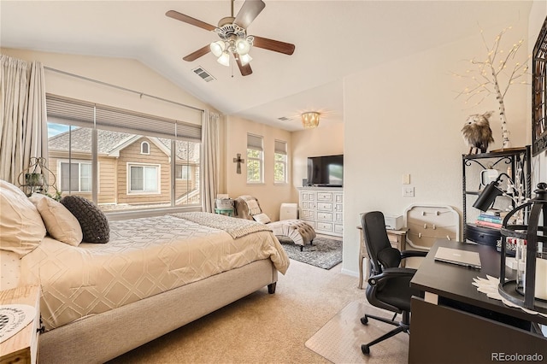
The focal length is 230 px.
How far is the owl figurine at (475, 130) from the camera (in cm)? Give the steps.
Edges: (477, 113), (477, 153)
Actual span ≈ 35.4 cm
Span in the image = 153 − 113 = 40 px
Distance from the camera = focal length × actual span / span in the image = 230 × 35.4 / 40 = 203.6 cm
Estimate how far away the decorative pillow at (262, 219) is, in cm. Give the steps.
Edges: (253, 218), (270, 218)
Actual span ≈ 36.4 cm
Span in the image = 270 − 253 = 17 px
Distance from the camera = focal length × actual span / span in the image = 230 × 36.4 / 17 = 492.5 cm
